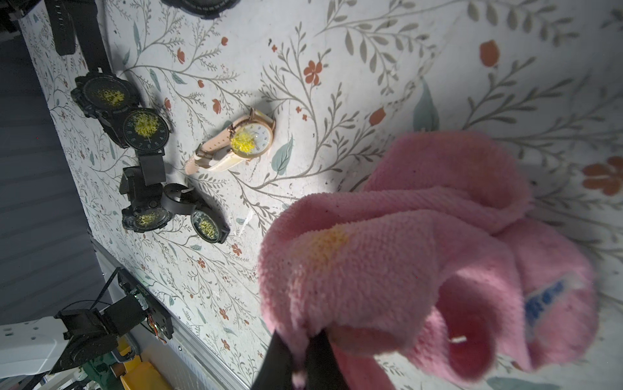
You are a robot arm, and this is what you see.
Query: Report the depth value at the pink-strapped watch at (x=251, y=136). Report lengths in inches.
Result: 6.1
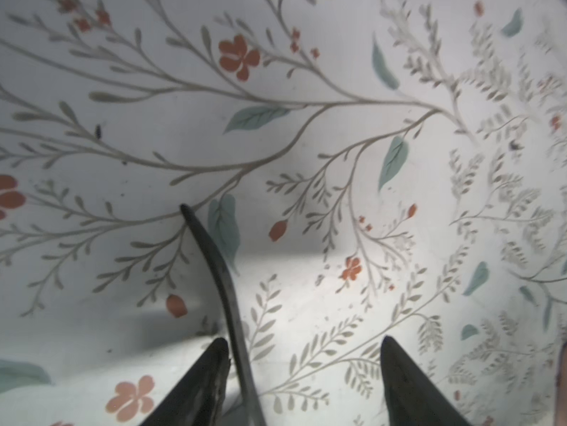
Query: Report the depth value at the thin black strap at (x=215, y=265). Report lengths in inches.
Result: 4.1
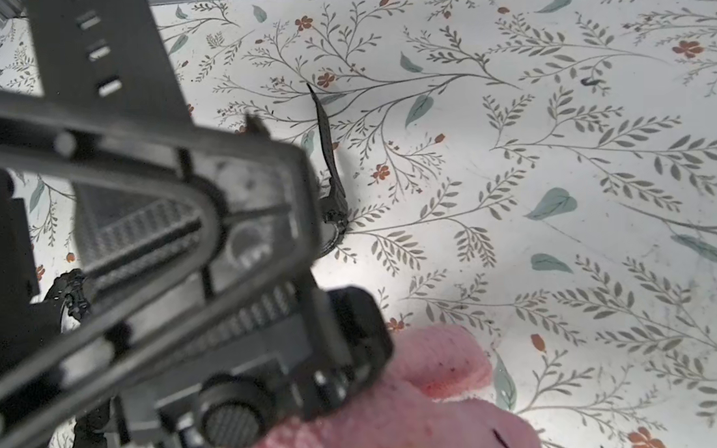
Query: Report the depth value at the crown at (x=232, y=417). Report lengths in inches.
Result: 2.4
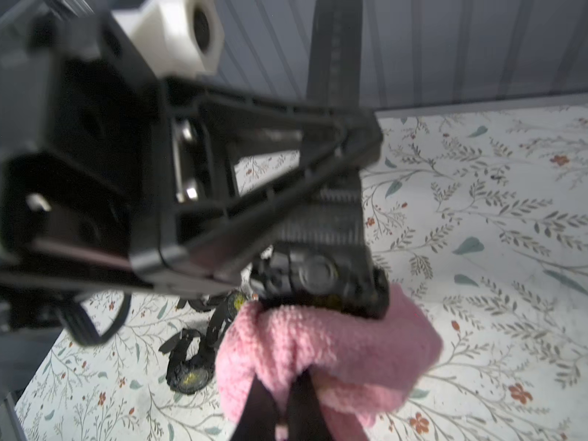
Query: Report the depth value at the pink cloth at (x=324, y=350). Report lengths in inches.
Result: 3.0
